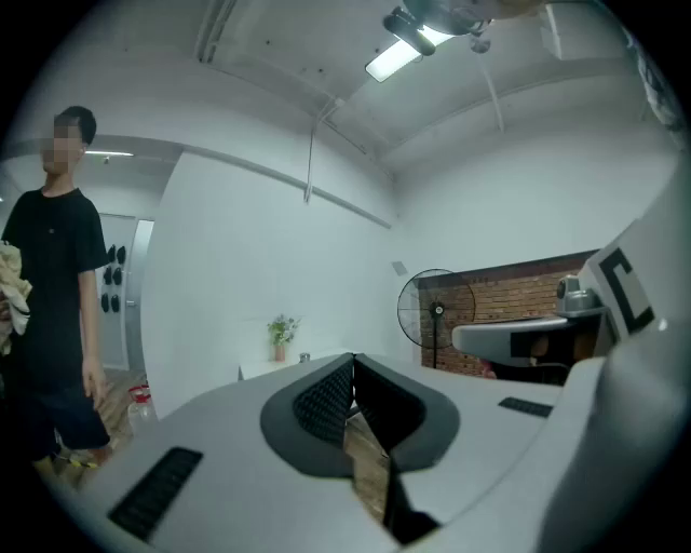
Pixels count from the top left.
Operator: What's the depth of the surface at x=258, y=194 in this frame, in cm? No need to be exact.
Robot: 102 centimeters
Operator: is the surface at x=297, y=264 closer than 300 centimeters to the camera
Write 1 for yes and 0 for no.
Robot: 1
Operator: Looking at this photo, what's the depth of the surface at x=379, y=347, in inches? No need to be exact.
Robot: 67 inches
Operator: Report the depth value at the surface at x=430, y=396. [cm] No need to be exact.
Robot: 5 centimeters
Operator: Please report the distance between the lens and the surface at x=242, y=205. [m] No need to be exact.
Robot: 0.94 meters
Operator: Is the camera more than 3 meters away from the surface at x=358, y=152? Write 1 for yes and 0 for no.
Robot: 0
